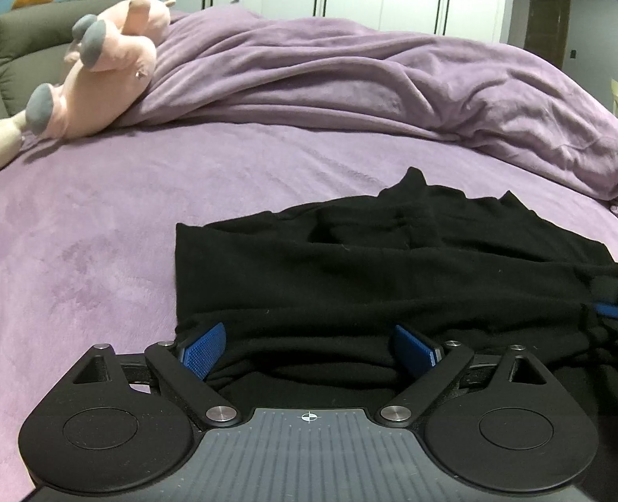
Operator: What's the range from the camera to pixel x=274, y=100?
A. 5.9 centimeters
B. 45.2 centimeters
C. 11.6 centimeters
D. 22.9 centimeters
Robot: B
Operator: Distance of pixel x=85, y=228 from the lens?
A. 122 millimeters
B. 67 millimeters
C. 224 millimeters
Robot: C
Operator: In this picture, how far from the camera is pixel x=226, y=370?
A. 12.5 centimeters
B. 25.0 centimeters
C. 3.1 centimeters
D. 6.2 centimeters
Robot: A
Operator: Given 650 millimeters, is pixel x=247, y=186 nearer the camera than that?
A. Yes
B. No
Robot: A
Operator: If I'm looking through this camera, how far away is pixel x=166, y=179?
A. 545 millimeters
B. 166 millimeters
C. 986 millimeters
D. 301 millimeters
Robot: D
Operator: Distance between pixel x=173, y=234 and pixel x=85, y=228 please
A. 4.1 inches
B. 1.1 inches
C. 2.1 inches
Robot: A
